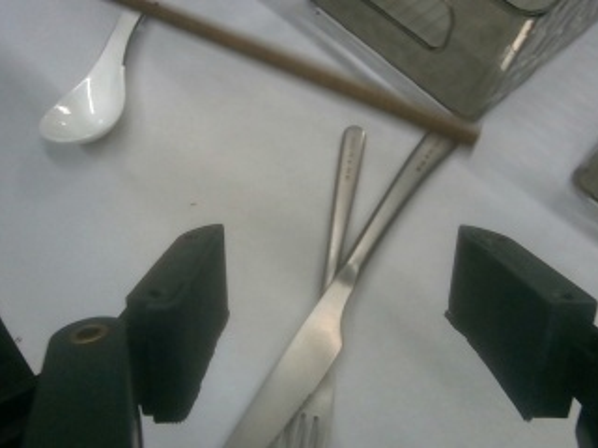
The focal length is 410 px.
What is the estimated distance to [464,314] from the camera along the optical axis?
0.313 feet

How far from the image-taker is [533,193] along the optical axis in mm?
221

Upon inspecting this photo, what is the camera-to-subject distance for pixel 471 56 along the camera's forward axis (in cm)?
20.4

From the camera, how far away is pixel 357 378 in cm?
18.7

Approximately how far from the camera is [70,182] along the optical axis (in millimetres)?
233

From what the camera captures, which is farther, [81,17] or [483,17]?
[81,17]

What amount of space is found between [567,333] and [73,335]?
8.2 centimetres

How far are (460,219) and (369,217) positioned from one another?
4.9 cm

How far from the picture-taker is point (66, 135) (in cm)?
22.9

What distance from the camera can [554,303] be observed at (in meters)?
0.068

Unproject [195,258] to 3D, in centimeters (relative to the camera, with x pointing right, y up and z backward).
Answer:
(-2.1, -0.7, -8.4)

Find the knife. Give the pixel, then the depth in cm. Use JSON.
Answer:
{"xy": [318, 344], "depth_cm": 18.5}

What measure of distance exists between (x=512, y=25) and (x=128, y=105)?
215 millimetres

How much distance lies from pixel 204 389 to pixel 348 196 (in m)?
0.120

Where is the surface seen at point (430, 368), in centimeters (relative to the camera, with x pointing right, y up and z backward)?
(6.1, -6.7, -18.7)

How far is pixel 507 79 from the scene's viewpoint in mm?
215

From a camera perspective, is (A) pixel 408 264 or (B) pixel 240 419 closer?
(B) pixel 240 419

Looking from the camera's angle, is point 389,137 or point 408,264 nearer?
point 408,264
